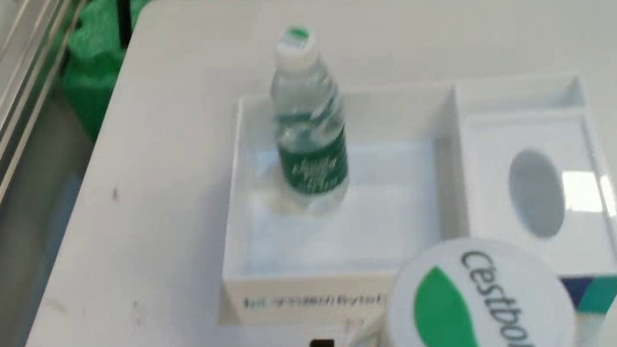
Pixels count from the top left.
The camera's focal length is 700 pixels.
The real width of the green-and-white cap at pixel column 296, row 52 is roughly 3.0 cm.
